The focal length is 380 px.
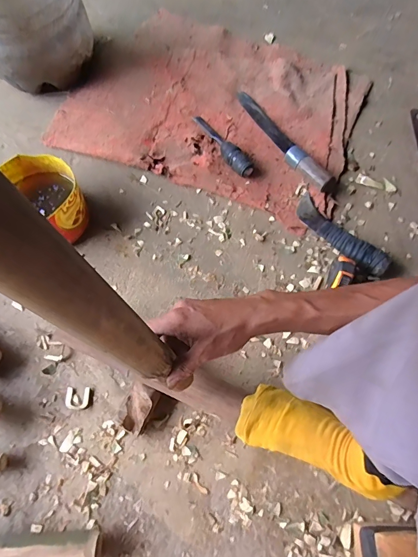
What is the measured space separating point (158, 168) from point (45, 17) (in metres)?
0.341

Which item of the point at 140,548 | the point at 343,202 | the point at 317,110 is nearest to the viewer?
the point at 140,548

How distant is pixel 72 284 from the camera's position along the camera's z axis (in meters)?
0.198

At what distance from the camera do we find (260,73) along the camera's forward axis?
84.5 centimetres

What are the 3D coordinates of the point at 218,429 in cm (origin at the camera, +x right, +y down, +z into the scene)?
(1.5, 22.8, 58.2)

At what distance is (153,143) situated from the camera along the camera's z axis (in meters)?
0.771

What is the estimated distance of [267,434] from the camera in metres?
0.492

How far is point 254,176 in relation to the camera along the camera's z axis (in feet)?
2.404

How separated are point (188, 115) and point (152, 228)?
271 mm

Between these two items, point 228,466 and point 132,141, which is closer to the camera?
point 228,466

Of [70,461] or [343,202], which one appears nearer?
[70,461]

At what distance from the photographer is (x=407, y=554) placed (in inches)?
16.68

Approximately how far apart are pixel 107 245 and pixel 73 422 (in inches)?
11.65

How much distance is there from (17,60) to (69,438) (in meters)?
0.682

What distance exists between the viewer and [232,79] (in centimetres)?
84.9

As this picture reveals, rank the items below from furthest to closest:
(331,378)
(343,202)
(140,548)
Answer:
1. (343,202)
2. (140,548)
3. (331,378)

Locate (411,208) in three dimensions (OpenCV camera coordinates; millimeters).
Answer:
(381, -132, 708)

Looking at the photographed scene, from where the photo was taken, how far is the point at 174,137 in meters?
0.770

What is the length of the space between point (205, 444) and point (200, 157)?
0.517 meters

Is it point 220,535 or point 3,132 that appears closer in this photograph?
point 220,535

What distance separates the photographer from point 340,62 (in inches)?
33.51

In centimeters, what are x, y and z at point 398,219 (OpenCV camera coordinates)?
(35.5, -11.1, 70.6)

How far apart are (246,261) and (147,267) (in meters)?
0.178
